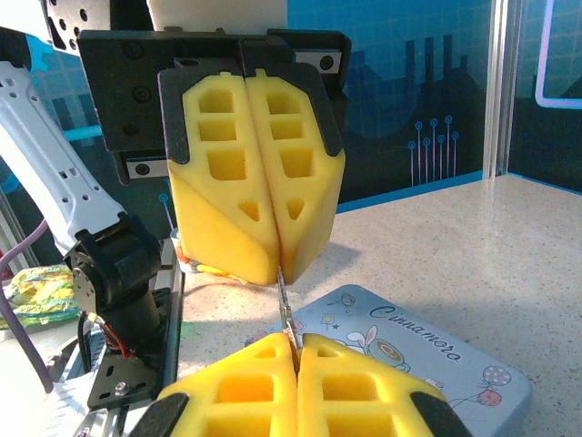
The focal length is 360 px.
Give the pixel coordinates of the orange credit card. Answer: Not in this picture.
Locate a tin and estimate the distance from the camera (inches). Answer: (x=427, y=364), 10 inches
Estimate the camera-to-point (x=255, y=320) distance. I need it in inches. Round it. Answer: Around 17 inches.
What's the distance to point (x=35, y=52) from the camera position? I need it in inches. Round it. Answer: Around 22 inches.
